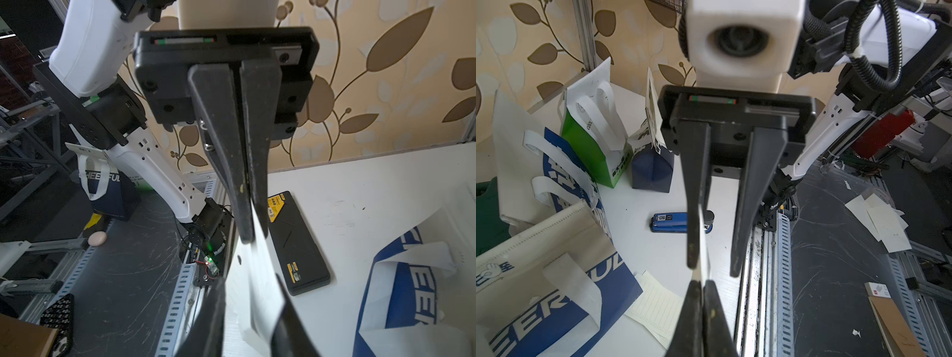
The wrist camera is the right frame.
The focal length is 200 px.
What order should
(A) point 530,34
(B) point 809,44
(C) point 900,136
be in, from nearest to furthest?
(B) point 809,44
(A) point 530,34
(C) point 900,136

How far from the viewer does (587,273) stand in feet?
0.908

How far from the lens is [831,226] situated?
2.166 ft

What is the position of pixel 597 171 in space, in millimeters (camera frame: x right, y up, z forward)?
(-278, 15, 460)

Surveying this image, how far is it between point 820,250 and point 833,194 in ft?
0.816

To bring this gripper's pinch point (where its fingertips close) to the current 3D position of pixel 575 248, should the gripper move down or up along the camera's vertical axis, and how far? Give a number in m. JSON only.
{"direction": "down", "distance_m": 0.035}

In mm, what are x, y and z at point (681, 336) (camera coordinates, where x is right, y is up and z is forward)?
(-11, -47, 63)

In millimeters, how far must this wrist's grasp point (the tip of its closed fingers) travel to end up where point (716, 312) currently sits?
24

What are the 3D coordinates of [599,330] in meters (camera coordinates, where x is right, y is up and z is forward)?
(-0.202, -0.251, 0.338)

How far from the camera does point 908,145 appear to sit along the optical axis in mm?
1129

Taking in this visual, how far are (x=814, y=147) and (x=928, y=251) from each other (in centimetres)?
63.0

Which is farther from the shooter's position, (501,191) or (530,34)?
(530,34)

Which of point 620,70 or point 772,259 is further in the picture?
point 620,70

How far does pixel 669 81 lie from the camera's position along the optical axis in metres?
0.775

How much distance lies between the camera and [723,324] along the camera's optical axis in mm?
68

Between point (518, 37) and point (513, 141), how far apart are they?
1.541 feet

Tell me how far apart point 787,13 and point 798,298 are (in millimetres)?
562

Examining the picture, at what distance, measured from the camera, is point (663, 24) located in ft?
2.121

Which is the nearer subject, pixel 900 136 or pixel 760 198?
pixel 760 198

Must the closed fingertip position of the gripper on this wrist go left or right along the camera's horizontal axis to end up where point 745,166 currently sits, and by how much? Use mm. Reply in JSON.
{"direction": "right", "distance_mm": 26}

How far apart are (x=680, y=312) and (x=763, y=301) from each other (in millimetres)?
467

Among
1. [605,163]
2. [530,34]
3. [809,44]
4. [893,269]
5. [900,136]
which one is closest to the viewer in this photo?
[809,44]

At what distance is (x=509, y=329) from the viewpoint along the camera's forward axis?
24.3cm

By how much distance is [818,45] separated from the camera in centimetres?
19.2

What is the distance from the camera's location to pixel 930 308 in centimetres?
59.3

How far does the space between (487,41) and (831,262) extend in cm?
101.8

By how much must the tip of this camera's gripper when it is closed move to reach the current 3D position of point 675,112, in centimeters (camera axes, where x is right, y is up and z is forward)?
(-2.1, 9.2, 3.8)
